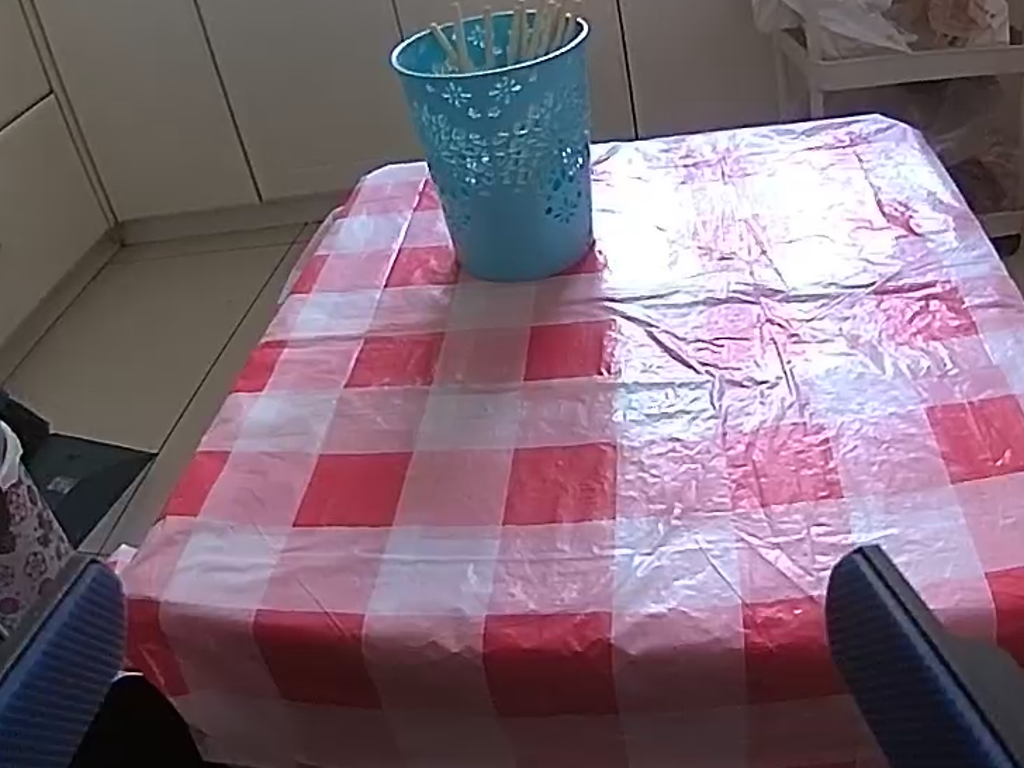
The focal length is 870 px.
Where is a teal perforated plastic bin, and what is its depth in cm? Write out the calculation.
Pixel: (507, 132)
Edges: (426, 160), (587, 146)
Size in pixels = sqrt((587 - 426)^2 + (160 - 146)^2) = 162 px
True size: about 10.5 cm
Depth = focal length * true size / size in pixels = 870 * 10.5 / 162 = 56.4 cm
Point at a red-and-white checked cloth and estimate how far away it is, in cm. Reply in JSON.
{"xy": [474, 539], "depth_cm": 40.6}
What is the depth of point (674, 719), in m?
0.340
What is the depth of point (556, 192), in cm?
56.0
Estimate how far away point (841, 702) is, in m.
0.318
